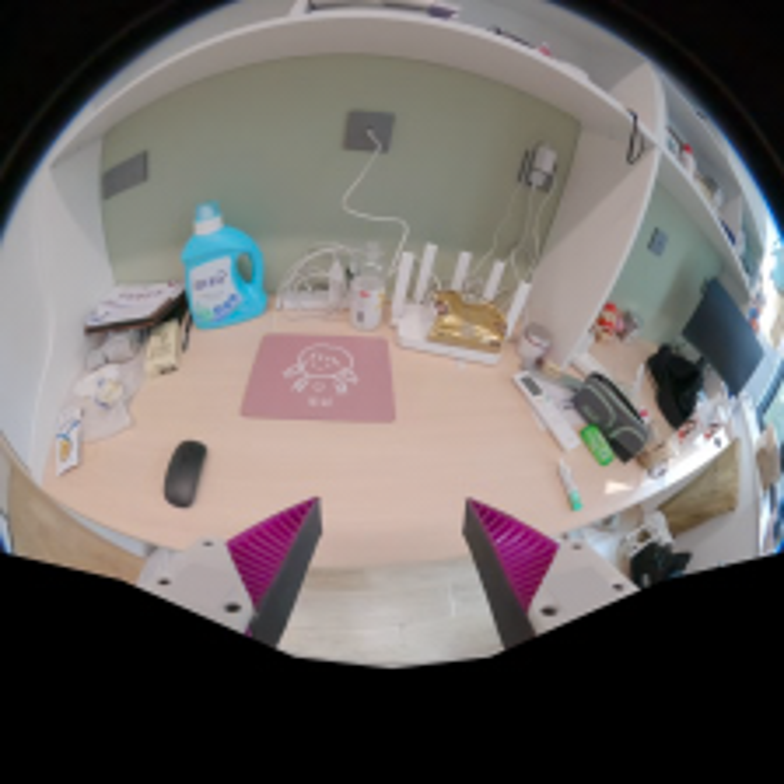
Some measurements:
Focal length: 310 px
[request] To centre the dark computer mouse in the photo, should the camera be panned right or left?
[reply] Left
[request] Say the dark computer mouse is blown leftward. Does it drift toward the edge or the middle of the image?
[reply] The edge
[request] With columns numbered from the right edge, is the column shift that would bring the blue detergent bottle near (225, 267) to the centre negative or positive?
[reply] Negative
